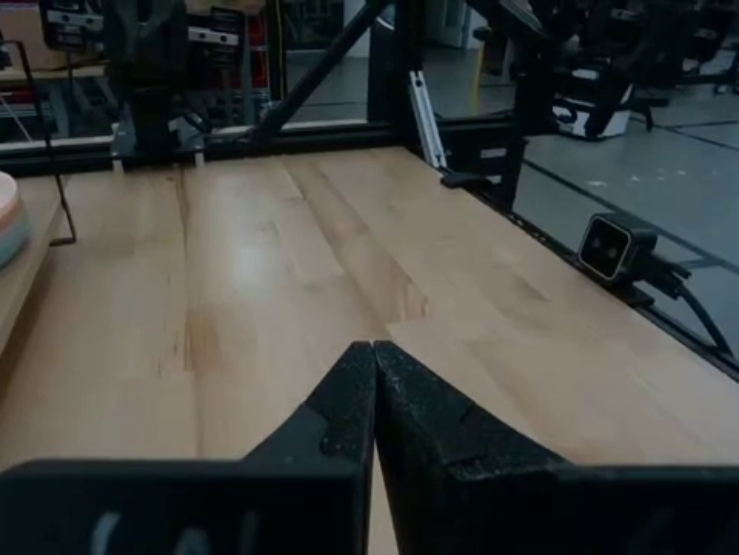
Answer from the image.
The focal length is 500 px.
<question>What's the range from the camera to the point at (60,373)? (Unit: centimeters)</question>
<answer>31.1</answer>
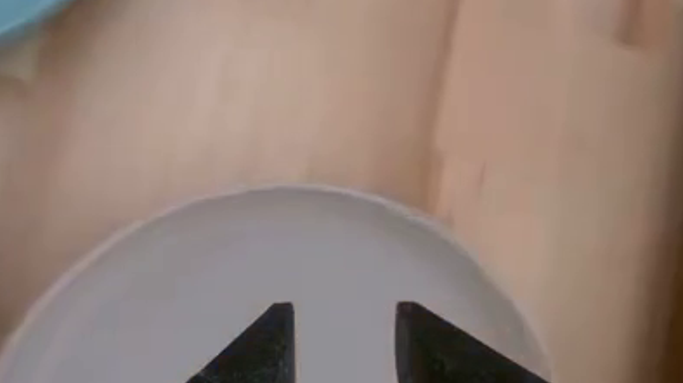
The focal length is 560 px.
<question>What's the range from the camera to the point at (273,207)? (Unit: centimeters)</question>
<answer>18.9</answer>
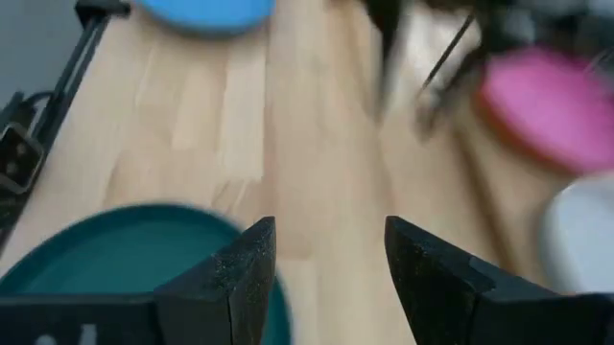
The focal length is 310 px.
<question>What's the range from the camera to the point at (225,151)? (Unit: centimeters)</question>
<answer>31.9</answer>
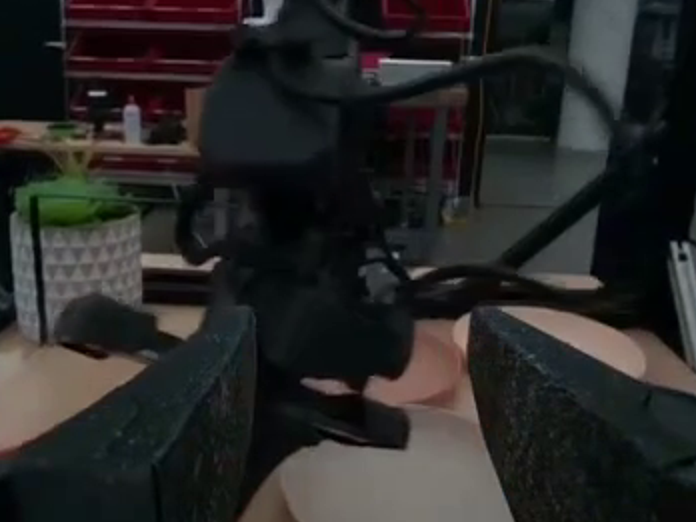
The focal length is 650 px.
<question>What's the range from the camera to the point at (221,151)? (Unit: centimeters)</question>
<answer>26.6</answer>
